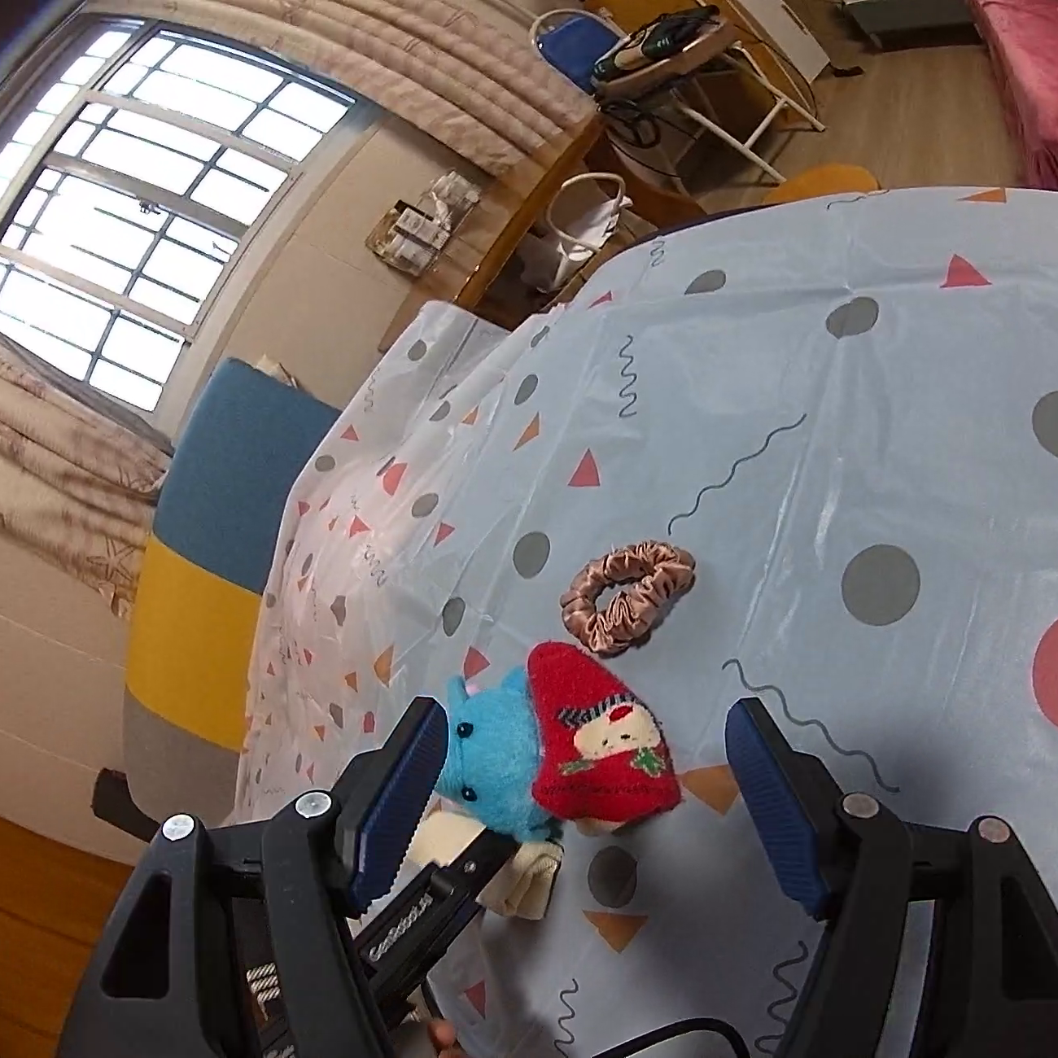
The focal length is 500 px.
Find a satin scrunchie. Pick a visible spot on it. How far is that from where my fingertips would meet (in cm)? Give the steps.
Where the fingertips would meet: at (588, 707), depth ≈ 12.9 cm
Satin scrunchie: at (626, 599), depth ≈ 22.8 cm
Ahead = object depth − fingertip depth = 22.8 − 12.9 = 9.9 cm
Right of the fingertips ≈ 1.8 cm
Down from the fingertips ≈ -2.3 cm
Distance = √(ahead² + right² + down²) = √(9.9² + 1.8² + (-2.3)²) = 10.3 cm
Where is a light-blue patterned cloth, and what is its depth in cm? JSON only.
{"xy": [923, 408], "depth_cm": 16.2}
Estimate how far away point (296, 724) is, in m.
0.641
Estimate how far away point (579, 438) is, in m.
0.328
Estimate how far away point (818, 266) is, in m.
0.221
